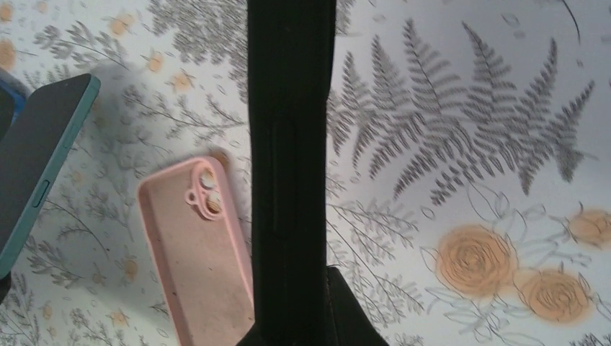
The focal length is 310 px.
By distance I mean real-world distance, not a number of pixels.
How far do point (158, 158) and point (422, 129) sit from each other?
0.619 feet

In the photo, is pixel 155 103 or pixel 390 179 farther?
pixel 155 103

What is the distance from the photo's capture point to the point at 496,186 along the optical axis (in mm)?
166

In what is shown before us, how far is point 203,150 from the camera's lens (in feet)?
0.73

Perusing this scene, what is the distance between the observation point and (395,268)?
0.18 metres

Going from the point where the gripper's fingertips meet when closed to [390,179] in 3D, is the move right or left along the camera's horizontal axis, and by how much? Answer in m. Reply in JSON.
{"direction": "right", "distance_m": 0.047}

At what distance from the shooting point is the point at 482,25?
0.16 meters

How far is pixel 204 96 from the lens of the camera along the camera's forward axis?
0.719ft

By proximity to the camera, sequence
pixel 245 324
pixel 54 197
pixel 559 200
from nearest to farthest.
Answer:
pixel 559 200 < pixel 245 324 < pixel 54 197

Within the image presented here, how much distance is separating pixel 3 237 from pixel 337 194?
0.19 m

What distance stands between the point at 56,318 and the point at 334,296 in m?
0.33

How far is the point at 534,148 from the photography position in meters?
0.16

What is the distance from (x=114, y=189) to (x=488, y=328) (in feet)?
0.92

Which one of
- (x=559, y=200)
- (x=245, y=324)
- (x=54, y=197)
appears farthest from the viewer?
(x=54, y=197)

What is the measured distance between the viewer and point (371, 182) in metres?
0.19

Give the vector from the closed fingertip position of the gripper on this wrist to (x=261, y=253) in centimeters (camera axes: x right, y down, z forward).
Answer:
(-0.9, -2.2, -4.7)

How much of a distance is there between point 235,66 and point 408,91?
11.5 centimetres

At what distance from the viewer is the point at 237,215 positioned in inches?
8.50

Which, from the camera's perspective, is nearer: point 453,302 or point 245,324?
point 453,302

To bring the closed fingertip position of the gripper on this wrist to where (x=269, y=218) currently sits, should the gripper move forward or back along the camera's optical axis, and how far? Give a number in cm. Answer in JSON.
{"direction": "back", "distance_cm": 4.7}

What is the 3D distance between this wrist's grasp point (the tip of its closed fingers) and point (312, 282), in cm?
4.8

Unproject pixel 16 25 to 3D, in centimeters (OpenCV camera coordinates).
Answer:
(-25.9, -13.4, 27.5)

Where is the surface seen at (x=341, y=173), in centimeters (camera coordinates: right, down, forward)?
(2.2, -0.2, 19.2)

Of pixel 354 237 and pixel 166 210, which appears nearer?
pixel 354 237

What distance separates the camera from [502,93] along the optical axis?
162 millimetres

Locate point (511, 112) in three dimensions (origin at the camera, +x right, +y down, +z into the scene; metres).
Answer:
(0.108, -0.034, 0.162)
